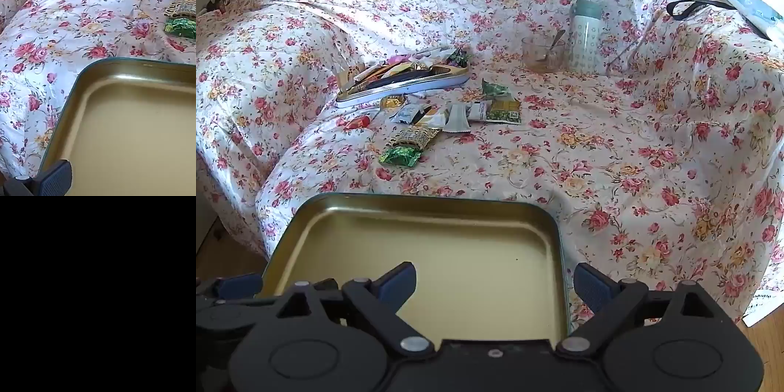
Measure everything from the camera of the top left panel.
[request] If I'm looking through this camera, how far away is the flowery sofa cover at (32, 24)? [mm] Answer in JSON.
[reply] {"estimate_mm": 386}
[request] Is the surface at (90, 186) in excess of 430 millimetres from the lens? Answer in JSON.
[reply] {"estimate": false}
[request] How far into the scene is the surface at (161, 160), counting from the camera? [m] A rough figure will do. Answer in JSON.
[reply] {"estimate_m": 0.22}
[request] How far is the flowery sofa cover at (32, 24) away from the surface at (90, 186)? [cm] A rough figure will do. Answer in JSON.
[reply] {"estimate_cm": 27}
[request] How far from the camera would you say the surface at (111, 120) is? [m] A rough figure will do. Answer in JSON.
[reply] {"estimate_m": 0.26}
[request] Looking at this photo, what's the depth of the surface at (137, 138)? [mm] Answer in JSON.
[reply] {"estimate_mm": 242}
